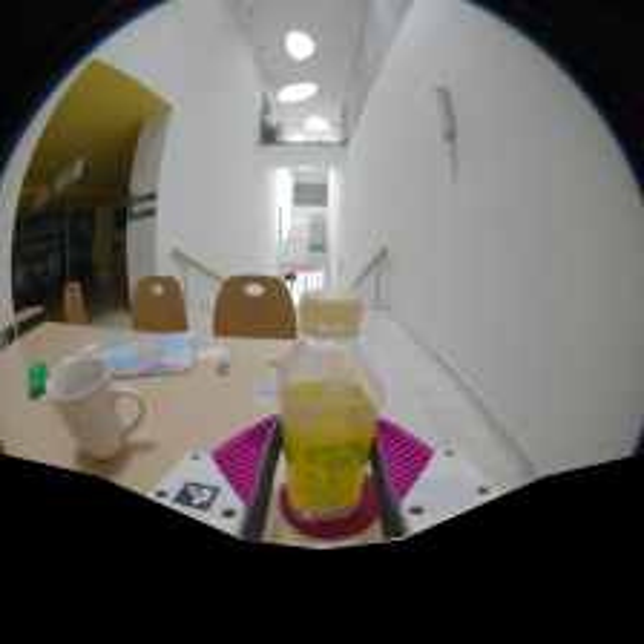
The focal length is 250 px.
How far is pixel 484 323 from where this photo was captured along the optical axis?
1716 millimetres

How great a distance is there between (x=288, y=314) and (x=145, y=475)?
38.30 inches

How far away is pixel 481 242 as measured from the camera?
65.03 inches

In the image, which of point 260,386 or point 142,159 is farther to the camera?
point 142,159

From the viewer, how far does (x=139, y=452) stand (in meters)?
0.191

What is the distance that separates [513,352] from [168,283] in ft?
6.872

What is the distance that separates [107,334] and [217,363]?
390 millimetres

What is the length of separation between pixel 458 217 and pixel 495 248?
2.007 feet

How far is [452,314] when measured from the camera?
2205mm

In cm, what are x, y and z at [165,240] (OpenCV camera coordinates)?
(-223.4, -115.2, 293.4)

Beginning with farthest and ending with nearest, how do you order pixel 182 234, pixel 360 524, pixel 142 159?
pixel 182 234
pixel 142 159
pixel 360 524

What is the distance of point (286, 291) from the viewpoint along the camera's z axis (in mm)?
1122

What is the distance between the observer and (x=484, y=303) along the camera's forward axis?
170.8 centimetres

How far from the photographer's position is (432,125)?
6.244ft

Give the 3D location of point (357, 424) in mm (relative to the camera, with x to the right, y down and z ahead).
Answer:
(17, 50, 115)

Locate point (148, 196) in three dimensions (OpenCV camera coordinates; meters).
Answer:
(-2.391, -1.702, 2.487)

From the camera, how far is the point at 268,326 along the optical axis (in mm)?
1104

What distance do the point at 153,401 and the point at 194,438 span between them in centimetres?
11.0

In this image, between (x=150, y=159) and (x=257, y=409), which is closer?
(x=257, y=409)

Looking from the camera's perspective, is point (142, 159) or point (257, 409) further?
point (142, 159)

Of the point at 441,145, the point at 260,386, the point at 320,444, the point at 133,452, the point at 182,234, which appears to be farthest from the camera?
the point at 182,234

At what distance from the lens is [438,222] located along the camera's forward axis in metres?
2.301

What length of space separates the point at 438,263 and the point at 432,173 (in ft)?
3.322
